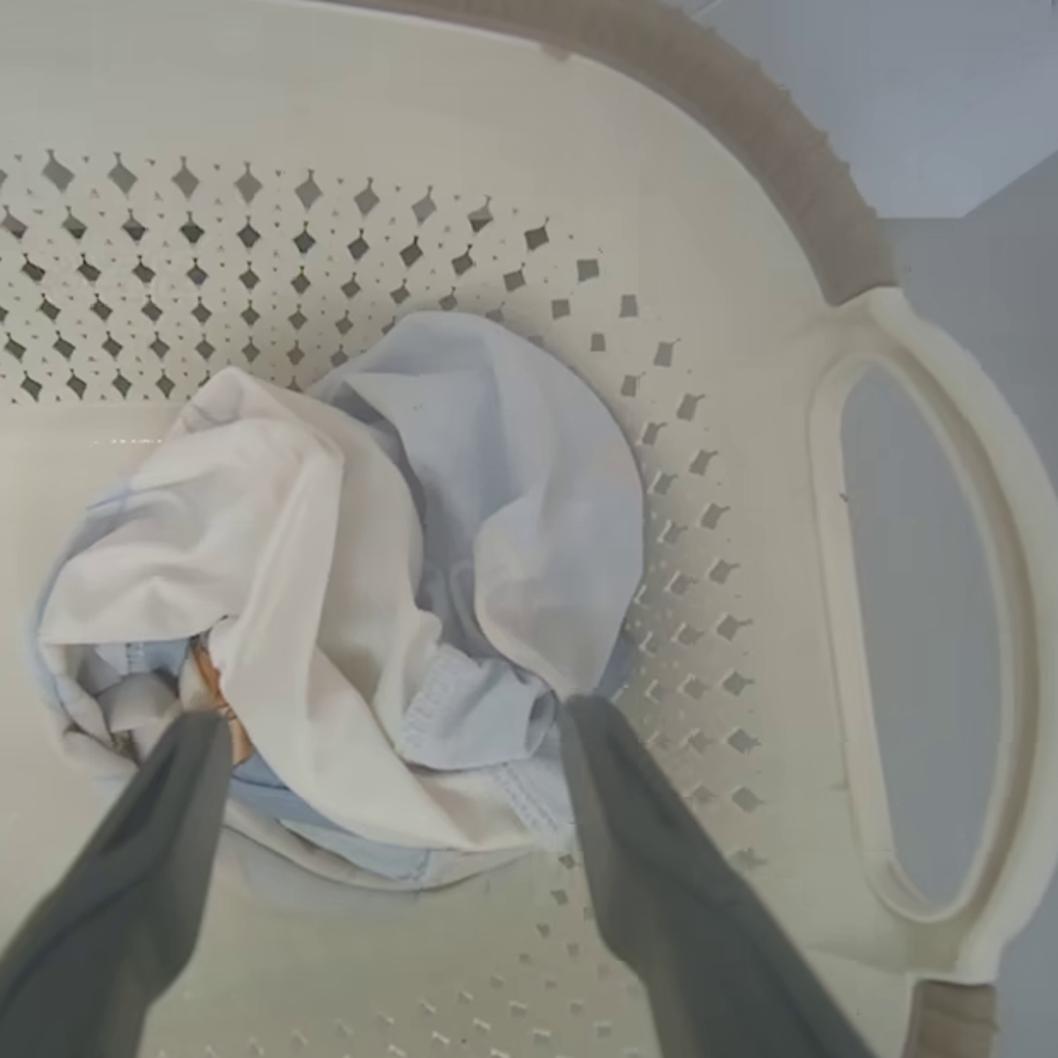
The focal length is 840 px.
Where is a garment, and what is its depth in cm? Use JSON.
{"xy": [377, 526], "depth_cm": 17.0}
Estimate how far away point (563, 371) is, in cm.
18.2
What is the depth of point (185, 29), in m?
0.131
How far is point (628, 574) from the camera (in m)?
0.180
